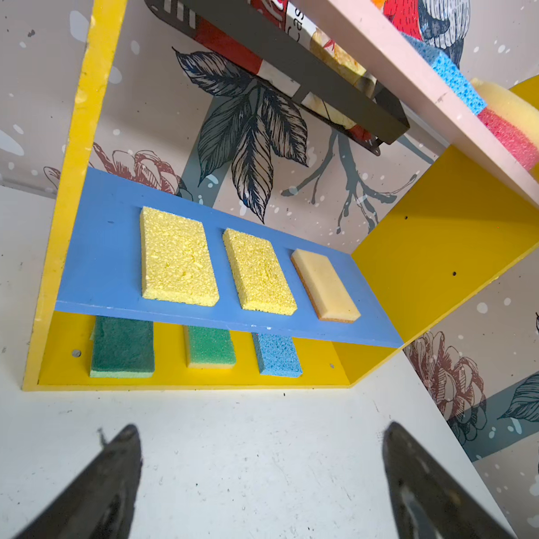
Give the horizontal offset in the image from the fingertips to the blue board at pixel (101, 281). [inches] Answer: Left 5.7 in.
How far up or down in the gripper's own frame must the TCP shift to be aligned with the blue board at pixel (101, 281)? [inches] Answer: Down 2.0 in.
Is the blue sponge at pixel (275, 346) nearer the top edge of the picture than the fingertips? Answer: Yes.
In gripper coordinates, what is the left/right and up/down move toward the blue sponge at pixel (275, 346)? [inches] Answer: Right 1.0 in, down 10.3 in.
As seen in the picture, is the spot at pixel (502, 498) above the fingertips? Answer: No.
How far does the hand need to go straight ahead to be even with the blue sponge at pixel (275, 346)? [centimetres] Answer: About 33.5 cm.
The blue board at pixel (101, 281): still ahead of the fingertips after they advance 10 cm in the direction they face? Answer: Yes.
